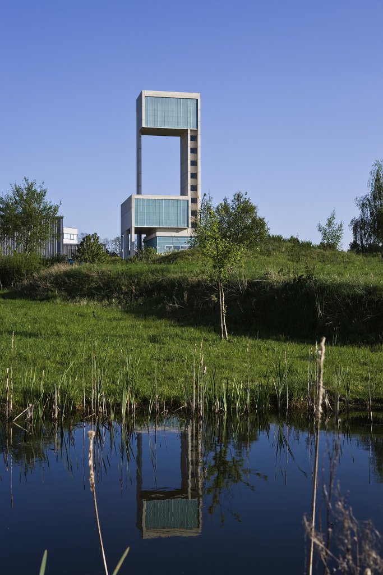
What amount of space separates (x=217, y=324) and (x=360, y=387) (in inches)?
379

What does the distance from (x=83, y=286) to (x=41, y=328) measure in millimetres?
10140

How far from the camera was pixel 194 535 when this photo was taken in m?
5.94

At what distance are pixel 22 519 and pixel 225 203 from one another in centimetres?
4840

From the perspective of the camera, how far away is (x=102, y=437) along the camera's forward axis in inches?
364

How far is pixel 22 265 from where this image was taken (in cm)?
3909

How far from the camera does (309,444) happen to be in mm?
8977

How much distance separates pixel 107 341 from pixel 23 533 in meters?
11.5

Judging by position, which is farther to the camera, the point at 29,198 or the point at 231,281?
the point at 29,198

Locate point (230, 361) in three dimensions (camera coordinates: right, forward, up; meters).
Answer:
(0.95, 14.60, -1.80)

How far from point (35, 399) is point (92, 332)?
877cm

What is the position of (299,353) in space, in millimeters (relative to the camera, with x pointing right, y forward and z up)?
(2826, 15797, -1729)

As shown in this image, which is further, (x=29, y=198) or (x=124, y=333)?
(x=29, y=198)

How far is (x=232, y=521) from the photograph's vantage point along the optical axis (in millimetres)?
6215

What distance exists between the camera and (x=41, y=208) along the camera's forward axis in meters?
59.3

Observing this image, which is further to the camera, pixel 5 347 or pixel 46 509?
pixel 5 347

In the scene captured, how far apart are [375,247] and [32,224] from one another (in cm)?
3270

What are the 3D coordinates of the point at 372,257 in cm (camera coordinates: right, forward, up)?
(1102, 3675, 183)

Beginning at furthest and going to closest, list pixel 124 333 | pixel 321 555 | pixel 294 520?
pixel 124 333 → pixel 294 520 → pixel 321 555

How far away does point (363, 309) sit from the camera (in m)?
19.3

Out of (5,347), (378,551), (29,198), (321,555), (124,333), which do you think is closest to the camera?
(321,555)

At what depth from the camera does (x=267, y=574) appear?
508 cm

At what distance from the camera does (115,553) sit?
18.0 ft
